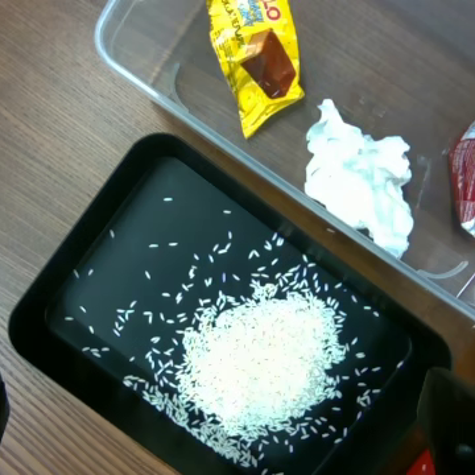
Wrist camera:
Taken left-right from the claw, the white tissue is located 0.097 m to the right.
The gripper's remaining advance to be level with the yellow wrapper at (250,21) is 0.233 m.
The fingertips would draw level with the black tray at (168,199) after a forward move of 0.239 m.
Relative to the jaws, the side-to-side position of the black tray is 0.038 m to the left.
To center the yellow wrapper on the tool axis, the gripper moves 0.021 m to the right and 0.077 m up.
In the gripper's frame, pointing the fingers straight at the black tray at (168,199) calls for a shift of 0.038 m to the left and 0.046 m down.
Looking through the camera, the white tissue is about 0.295 m away.
